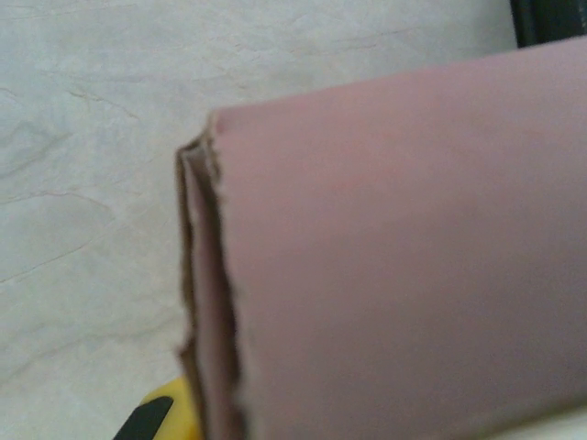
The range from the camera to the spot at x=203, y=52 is twenty-one centimetres.
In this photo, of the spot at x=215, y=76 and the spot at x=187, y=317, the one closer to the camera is the spot at x=187, y=317.
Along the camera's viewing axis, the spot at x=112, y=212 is nineteen centimetres out.
